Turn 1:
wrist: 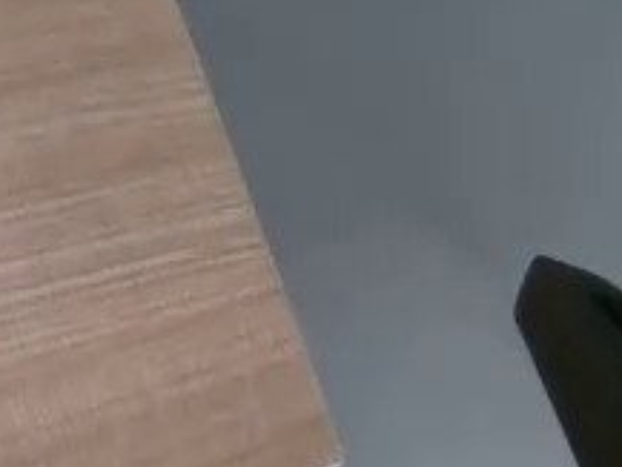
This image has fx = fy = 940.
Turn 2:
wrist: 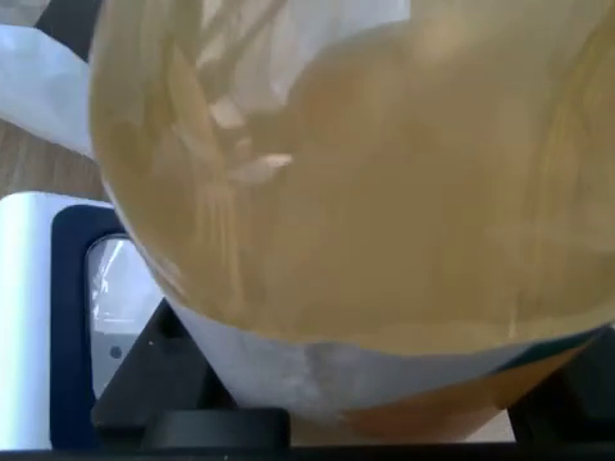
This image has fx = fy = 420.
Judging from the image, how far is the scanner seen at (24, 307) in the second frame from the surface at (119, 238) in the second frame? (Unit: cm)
4.1

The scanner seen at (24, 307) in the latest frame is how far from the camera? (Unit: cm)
12.7

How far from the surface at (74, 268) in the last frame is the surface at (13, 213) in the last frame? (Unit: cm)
2.8

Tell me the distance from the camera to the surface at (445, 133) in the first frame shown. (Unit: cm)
141.0

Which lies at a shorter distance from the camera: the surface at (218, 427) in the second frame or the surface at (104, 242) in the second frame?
surface at (218, 427) in the second frame

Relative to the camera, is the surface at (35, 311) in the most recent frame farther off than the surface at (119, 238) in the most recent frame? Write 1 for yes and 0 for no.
0

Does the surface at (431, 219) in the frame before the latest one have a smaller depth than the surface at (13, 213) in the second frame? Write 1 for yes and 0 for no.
0

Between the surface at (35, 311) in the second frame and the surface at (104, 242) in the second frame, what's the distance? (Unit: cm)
3.4

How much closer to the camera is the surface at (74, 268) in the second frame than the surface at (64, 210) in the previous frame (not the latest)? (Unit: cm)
13.3

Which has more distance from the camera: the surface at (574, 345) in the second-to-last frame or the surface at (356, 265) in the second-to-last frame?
surface at (356, 265) in the second-to-last frame

